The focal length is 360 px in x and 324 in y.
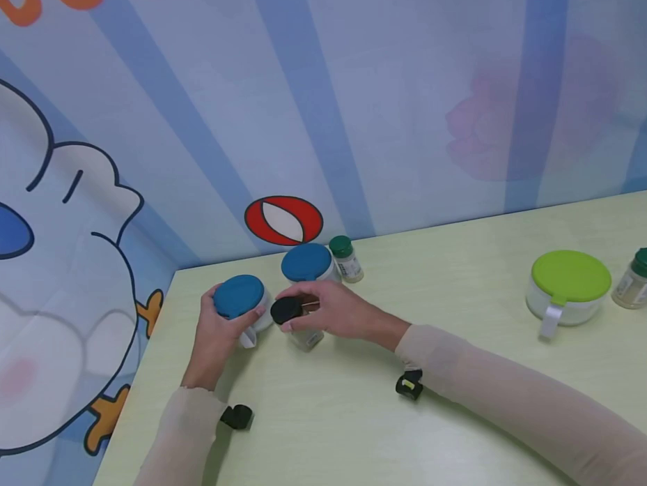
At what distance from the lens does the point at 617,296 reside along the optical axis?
46.8 cm

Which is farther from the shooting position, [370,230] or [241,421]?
[370,230]

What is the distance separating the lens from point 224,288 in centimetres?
58.8

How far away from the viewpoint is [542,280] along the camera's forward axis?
0.45 metres

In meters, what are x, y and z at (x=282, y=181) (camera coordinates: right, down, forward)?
(-0.066, -0.111, 0.584)

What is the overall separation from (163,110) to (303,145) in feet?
0.64

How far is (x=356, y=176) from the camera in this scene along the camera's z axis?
22.93 inches

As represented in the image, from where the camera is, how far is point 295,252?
0.60 m

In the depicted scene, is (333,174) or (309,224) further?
(309,224)

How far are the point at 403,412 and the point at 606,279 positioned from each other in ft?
1.01

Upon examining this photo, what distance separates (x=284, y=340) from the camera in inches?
22.83

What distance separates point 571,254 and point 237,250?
569mm

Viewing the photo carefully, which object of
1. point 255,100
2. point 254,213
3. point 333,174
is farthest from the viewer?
point 254,213

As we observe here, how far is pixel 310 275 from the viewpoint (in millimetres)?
558

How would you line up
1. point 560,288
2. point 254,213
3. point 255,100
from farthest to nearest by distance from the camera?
point 254,213, point 255,100, point 560,288

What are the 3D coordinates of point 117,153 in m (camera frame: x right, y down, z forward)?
(-0.313, -0.150, 0.557)

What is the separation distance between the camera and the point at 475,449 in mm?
425

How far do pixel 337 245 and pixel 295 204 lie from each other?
123 mm

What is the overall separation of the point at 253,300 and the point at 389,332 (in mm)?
235

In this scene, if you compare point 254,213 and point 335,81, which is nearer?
point 335,81

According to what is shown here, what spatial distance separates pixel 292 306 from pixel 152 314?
322 mm

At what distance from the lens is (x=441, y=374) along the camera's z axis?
15.47 inches

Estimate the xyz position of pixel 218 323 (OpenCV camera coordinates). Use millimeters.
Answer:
(-152, 128, 527)
